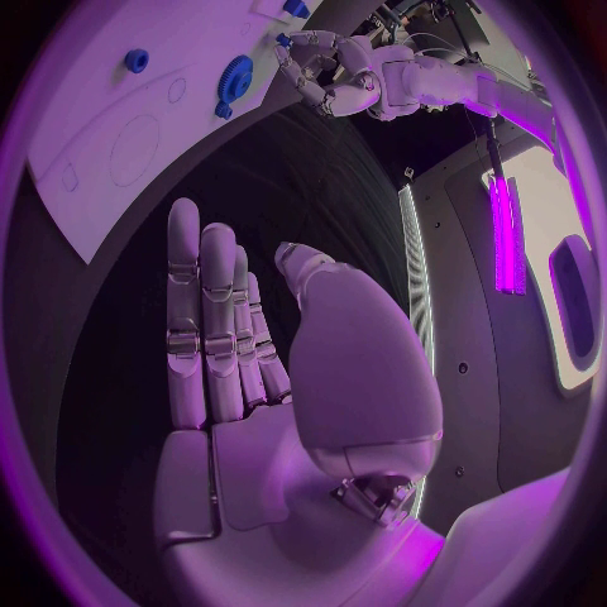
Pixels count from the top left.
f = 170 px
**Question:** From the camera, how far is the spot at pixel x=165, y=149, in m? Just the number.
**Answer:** 0.135

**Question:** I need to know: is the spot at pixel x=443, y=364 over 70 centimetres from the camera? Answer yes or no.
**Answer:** Yes

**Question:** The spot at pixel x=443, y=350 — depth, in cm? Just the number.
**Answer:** 127.4

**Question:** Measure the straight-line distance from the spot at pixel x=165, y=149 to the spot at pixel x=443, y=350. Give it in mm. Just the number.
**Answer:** 2000

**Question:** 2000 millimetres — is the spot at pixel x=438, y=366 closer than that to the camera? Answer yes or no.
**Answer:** Yes

